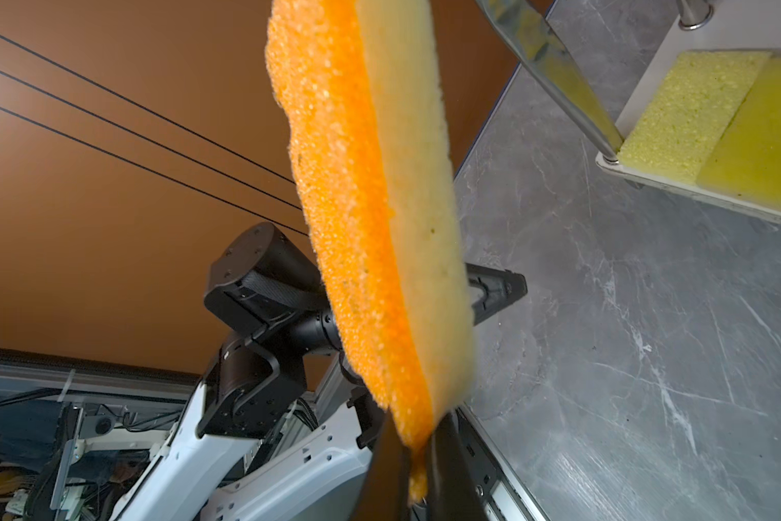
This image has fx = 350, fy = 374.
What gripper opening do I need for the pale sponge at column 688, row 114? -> 74 millimeters
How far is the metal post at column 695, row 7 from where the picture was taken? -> 360 millimeters
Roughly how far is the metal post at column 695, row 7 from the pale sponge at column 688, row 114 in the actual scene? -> 120 millimeters
